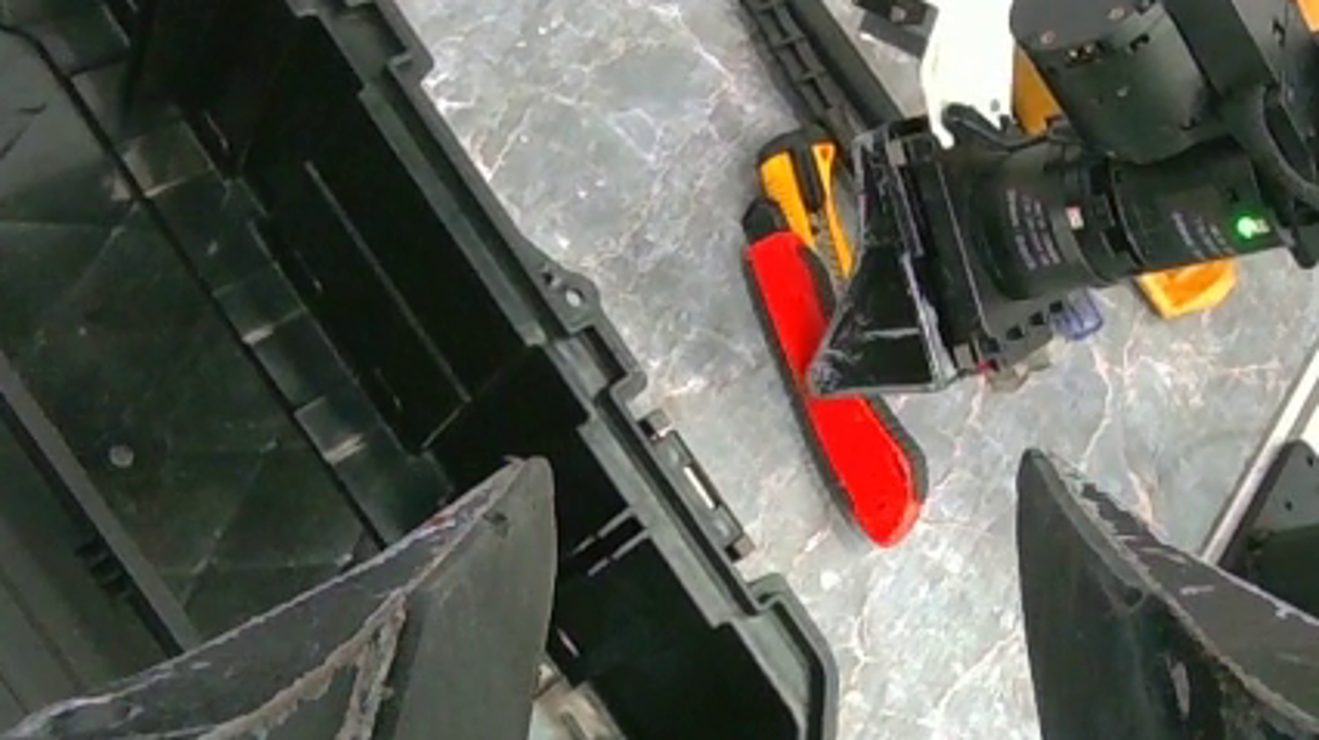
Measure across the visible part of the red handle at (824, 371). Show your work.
True span ≈ 14.2 cm
Edge pixels: (754, 239), (907, 529)
Apparent span = √((907 - 754)² + (529 - 239)²) = 328 px
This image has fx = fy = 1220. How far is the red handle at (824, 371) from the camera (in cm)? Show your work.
Distance = focal length × true span / apparent span = 1220 × 14.2 / 328 = 52.8 cm
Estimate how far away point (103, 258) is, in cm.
39.8
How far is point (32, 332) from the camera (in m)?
0.380
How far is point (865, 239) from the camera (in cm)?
47.4
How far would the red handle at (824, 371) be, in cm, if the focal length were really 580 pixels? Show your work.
Distance = focal length × true span / apparent span = 580 × 14.2 / 328 = 25.1 cm
